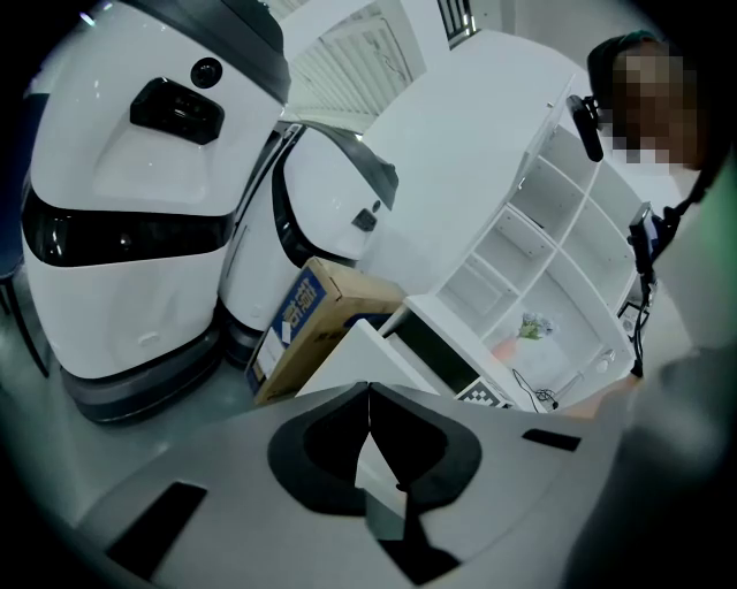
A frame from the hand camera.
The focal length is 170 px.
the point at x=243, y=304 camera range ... 23in
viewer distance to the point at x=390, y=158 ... 38in
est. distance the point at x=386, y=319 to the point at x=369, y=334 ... 20in
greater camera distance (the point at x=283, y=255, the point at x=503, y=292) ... The point at x=503, y=292
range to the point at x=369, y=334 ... 7in
